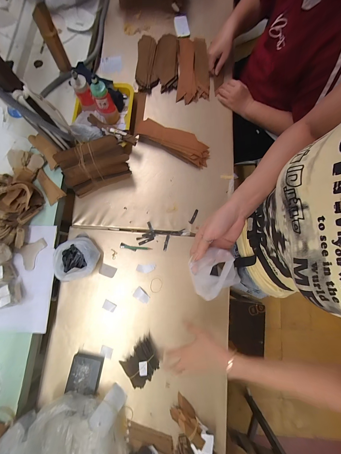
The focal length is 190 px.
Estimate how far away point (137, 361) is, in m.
0.516
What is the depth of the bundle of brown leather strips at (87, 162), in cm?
60.9
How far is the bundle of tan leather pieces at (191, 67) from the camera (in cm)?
73.1
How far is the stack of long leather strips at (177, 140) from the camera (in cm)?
67.1
